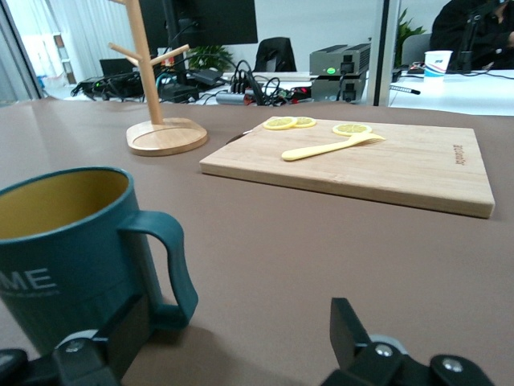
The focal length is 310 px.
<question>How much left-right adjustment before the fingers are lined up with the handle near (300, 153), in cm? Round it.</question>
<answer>Right 6 cm</answer>
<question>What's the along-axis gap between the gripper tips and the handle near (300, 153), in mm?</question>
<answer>244 mm</answer>
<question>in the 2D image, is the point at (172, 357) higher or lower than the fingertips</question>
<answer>Lower</answer>
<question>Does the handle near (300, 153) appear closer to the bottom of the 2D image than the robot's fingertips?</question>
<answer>No</answer>
